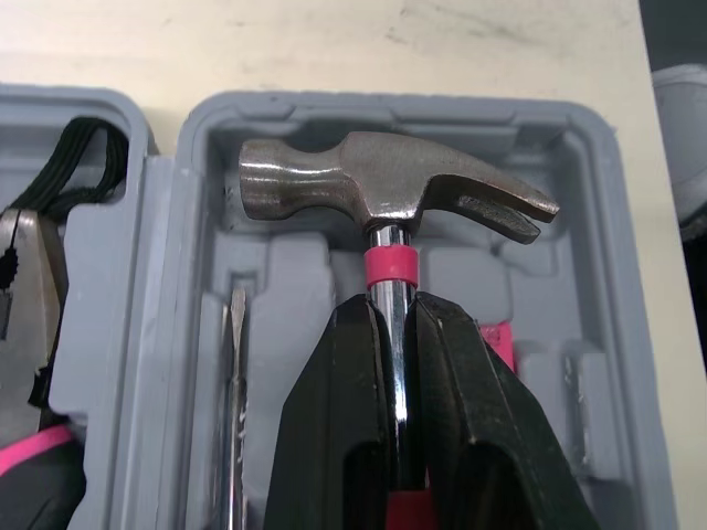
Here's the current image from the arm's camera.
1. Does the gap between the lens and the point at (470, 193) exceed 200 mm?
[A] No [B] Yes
A
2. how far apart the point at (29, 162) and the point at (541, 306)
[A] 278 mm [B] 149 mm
B
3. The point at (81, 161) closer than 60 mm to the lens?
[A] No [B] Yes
A
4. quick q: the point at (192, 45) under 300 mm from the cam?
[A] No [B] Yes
B
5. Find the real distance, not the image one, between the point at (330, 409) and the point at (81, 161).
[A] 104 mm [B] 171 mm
A
